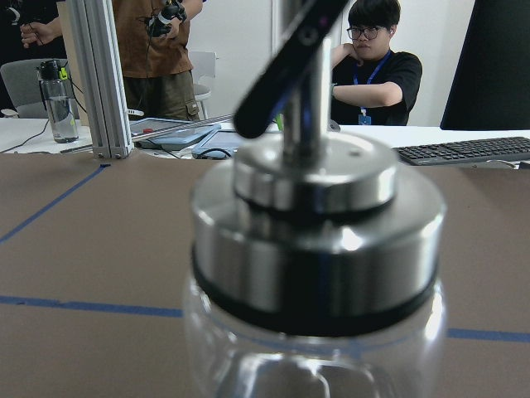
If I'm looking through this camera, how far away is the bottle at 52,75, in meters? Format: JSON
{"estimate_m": 1.087}

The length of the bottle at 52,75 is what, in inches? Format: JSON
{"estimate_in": 9.1}

